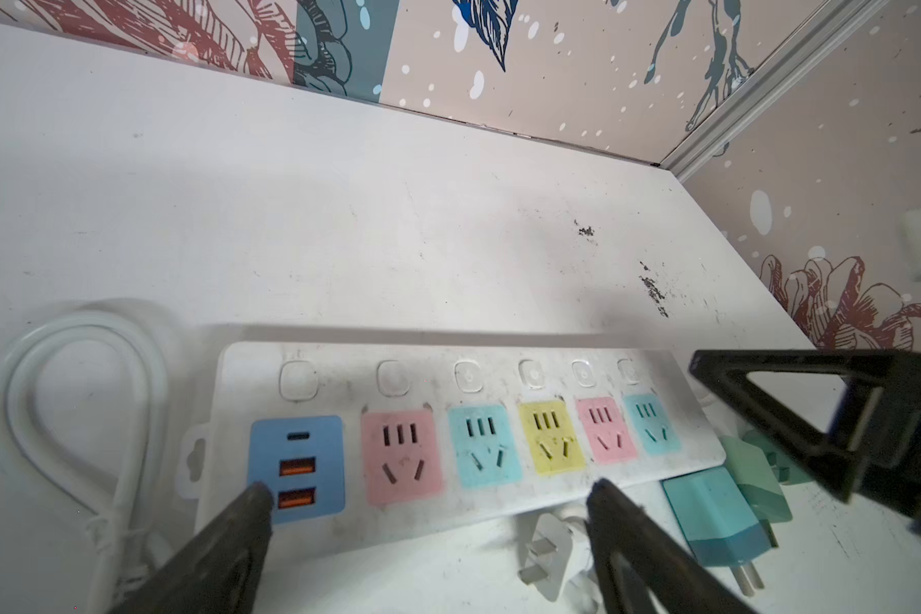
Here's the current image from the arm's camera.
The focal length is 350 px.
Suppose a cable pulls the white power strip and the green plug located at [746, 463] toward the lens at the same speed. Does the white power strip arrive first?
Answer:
Yes.
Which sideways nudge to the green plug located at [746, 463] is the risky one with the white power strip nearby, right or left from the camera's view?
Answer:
Left.
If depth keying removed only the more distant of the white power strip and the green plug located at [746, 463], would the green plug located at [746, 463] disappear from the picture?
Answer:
Yes.
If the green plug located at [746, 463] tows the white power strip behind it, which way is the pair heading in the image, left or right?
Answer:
Right.
